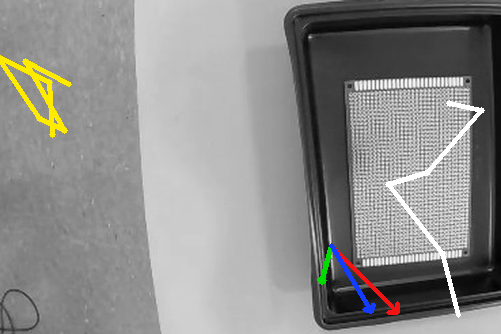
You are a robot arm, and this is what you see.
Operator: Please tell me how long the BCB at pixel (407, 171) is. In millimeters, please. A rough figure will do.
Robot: around 119 mm
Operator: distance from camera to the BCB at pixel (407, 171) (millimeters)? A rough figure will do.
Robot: around 300 mm
